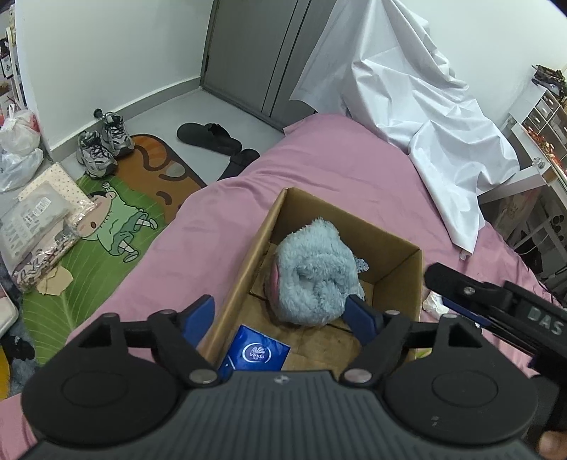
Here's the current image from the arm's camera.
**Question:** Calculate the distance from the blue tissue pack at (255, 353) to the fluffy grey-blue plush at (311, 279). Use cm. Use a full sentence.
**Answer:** Measured in 3D, the distance from the blue tissue pack at (255, 353) to the fluffy grey-blue plush at (311, 279) is 8.3 centimeters.

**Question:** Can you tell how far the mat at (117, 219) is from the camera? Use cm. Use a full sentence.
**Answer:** The camera sees the mat at (117, 219) at a depth of 75.1 centimeters.

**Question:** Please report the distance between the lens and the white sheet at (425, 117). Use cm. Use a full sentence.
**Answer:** The camera depth at the white sheet at (425, 117) is 55.3 centimeters.

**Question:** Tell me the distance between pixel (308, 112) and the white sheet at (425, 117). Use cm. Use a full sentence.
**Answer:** The direct distance between pixel (308, 112) and the white sheet at (425, 117) works out to 66.3 centimeters.

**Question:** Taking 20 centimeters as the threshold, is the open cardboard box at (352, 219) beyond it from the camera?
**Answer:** yes

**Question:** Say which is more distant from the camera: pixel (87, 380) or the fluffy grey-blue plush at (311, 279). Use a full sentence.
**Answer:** For pixel (87, 380) versus the fluffy grey-blue plush at (311, 279), the deeper object is the fluffy grey-blue plush at (311, 279).

